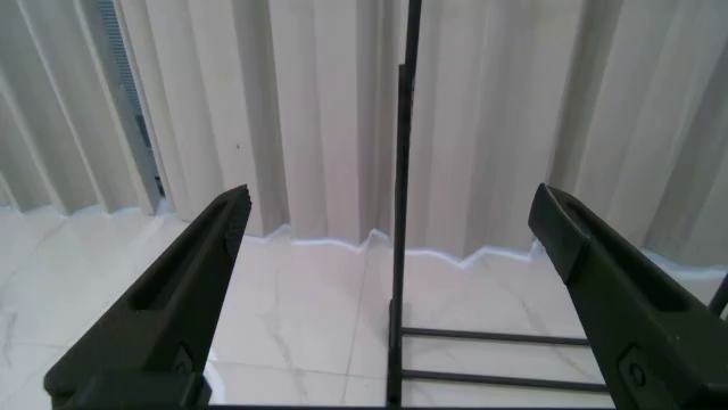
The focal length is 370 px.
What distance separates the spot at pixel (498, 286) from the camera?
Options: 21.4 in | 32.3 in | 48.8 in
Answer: 48.8 in
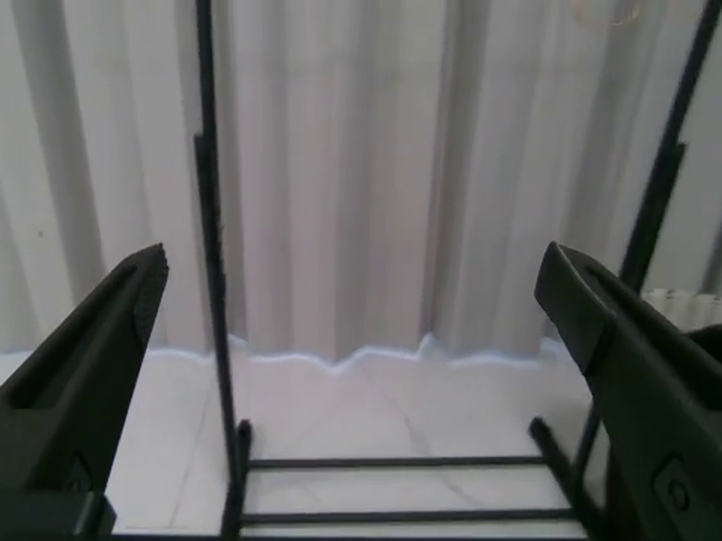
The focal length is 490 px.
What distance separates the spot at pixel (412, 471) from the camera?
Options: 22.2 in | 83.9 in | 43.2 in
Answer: 43.2 in
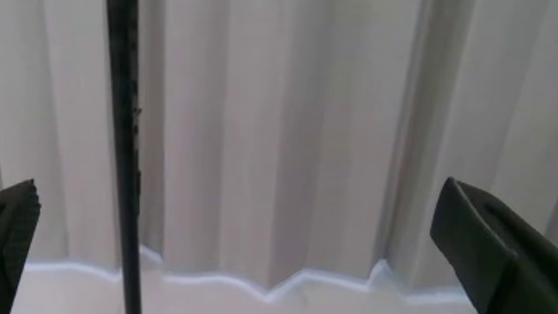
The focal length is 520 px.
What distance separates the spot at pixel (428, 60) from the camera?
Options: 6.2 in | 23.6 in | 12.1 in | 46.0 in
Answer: 46.0 in
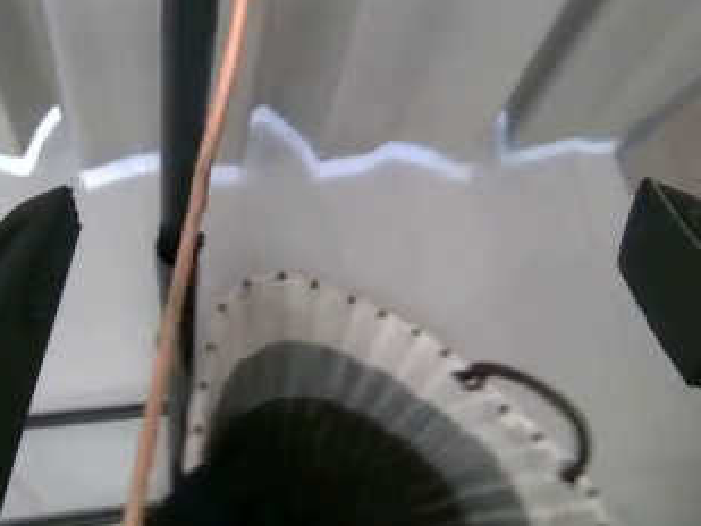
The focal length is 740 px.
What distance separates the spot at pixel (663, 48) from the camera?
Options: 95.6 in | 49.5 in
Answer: 49.5 in
